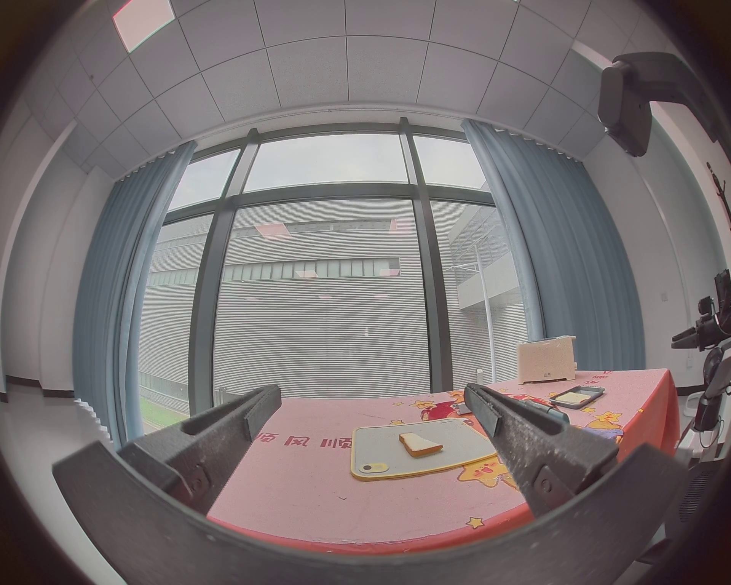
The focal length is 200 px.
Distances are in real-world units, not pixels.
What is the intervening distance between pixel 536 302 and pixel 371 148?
1.688 m

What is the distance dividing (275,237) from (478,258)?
1.365 metres

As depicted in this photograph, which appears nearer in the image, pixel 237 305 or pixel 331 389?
pixel 331 389

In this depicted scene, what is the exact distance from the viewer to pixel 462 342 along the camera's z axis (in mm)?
1085

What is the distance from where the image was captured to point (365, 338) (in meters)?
1.097

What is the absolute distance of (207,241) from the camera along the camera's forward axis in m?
1.105

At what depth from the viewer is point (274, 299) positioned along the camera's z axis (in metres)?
1.151

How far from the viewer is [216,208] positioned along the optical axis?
1.169 meters

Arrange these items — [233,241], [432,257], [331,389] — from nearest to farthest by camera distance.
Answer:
1. [331,389]
2. [432,257]
3. [233,241]

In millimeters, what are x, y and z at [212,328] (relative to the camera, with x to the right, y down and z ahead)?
(-993, 233, 1093)

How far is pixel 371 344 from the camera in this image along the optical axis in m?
1.089

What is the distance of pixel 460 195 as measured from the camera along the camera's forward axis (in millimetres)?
1333

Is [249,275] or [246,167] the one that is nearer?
[249,275]

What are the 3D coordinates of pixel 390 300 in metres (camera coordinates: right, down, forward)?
(0.136, 0.050, 1.151)

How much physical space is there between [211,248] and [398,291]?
1.247 metres

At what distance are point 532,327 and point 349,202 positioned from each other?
55.68 inches

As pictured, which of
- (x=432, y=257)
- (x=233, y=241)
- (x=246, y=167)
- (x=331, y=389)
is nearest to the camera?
(x=331, y=389)

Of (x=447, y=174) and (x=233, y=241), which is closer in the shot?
(x=233, y=241)

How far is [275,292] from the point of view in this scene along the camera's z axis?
116.3 cm

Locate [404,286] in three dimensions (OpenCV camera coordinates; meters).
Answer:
(0.224, -0.030, 1.172)

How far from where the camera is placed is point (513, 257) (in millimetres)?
1144

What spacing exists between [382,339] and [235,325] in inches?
35.64

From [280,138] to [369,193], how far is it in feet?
3.849
